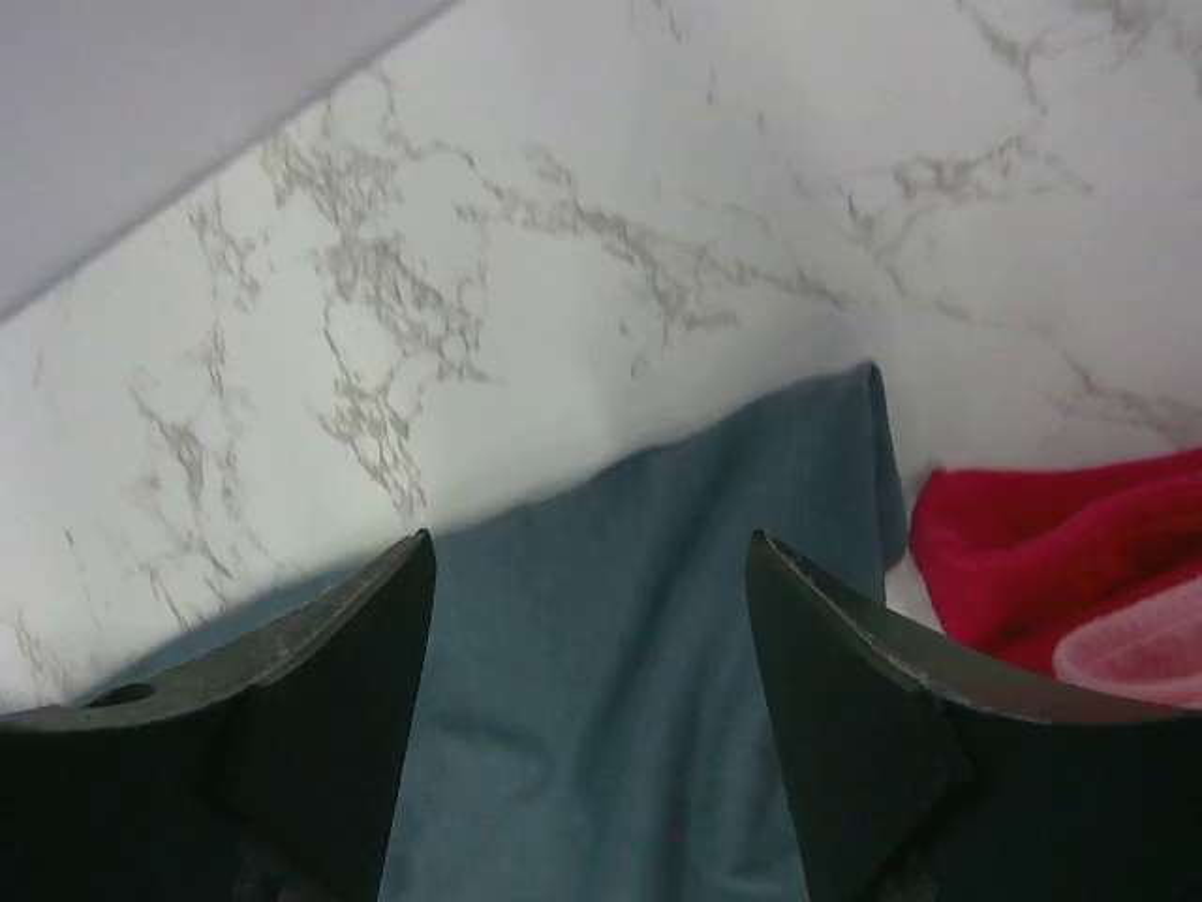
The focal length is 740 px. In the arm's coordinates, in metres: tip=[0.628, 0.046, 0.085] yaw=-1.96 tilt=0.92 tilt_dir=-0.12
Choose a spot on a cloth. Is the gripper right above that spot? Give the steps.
Cloth: pixel (1024, 555)
Where the gripper would land: (661, 528)
Error right in the image ≈ 0.084 m
Error up in the image ≈ 0.000 m
Image right, in the arm's axes = (cos(yaw), sin(yaw)) = (cos(-1.96), sin(-1.96)) = (-0.379, -0.925)
Image up, in the arm's axes = (-sin(yaw), cos(yaw)) = (0.925, -0.379)
Move = error right × image right + error up × image up = 0.084 × (-0.379, -0.925) + 0.000 × (0.925, -0.379) = (-0.032, -0.078) m
Target = tip + move = (0.628, 0.046) + (-0.032, -0.078) = (0.596, -0.032) m
Distance to move = √((-0.032)² + (-0.078)²) = 0.084 m
Lined up (within 0.02 m)? 0.084 ≥ 0.02, so no
